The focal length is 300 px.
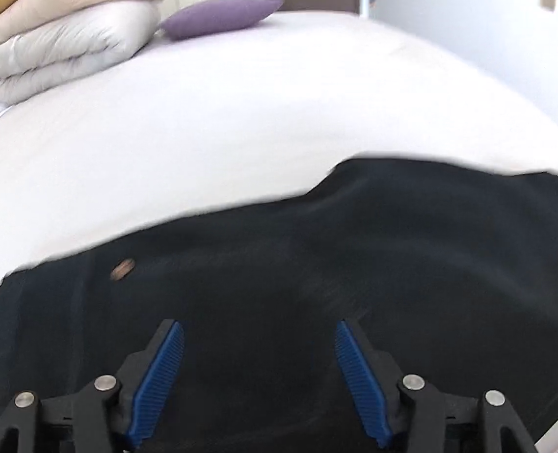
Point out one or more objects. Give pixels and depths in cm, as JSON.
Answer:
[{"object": "black jeans", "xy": [308, 297], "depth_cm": 17.5}, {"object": "white bed", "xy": [210, 125], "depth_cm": 37.6}]

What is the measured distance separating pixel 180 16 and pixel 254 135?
850mm

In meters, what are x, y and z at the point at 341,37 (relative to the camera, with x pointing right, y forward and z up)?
(0.185, 0.720, 0.536)

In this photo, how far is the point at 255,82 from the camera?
0.473 m

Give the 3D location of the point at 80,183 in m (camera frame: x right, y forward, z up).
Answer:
(-0.247, 0.316, 0.058)

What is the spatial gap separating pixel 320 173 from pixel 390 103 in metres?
0.210

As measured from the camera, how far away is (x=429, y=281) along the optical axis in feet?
0.571

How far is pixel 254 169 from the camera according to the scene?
0.300m

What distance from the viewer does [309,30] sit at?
2.625 feet

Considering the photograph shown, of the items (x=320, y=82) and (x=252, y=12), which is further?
(x=252, y=12)

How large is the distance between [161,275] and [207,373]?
0.244 ft

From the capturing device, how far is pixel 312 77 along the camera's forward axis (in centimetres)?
47.8

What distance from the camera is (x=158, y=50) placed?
2.554ft

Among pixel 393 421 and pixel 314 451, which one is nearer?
pixel 393 421

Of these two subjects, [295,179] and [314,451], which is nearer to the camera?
[314,451]

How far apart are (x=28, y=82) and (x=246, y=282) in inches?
45.35

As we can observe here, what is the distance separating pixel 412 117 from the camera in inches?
14.49

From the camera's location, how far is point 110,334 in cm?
15.7
